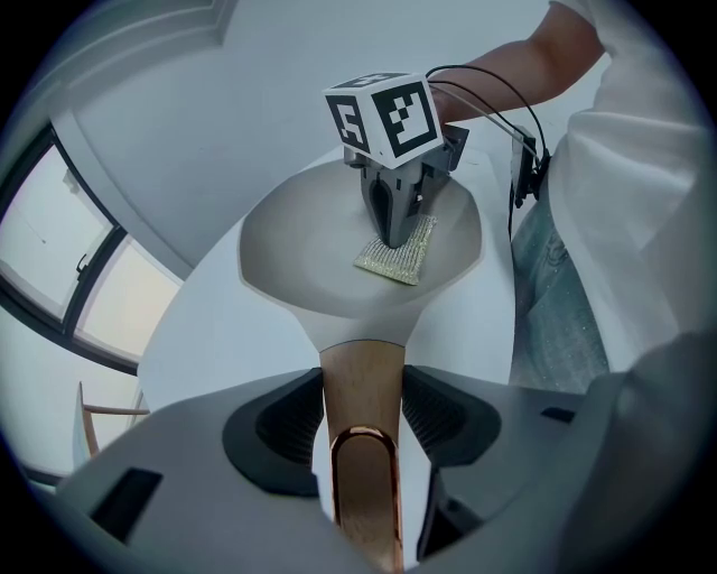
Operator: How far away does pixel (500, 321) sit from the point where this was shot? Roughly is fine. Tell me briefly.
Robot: Maybe 18 cm.
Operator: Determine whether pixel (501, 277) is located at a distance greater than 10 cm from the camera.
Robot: Yes.
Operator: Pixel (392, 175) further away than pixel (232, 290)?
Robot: No.
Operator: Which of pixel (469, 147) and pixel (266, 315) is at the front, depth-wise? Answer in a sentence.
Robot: That's pixel (266, 315).
